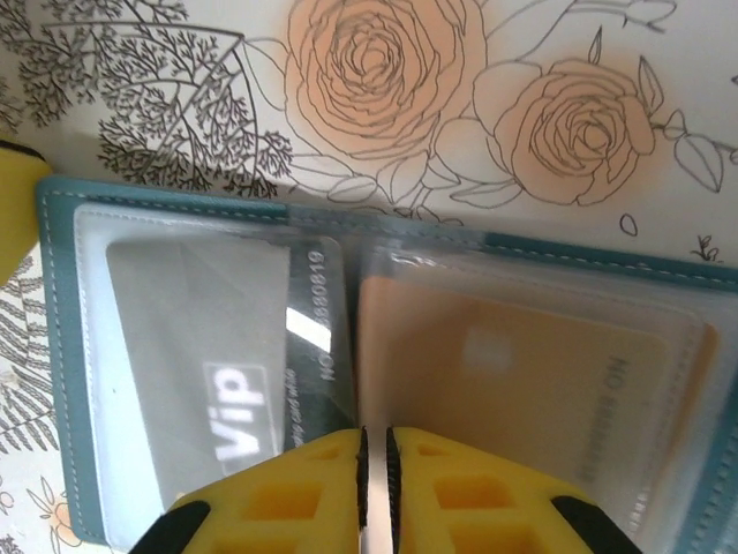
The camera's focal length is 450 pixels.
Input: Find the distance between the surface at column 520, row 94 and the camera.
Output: Around 0.085 metres.
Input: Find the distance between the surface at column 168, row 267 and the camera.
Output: Around 0.098 metres.
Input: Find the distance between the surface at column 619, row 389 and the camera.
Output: Around 0.091 metres.
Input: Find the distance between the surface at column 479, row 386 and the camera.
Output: Around 0.093 metres.
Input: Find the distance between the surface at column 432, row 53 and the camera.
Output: Around 0.087 metres.
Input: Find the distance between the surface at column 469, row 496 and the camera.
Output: Around 0.072 metres.
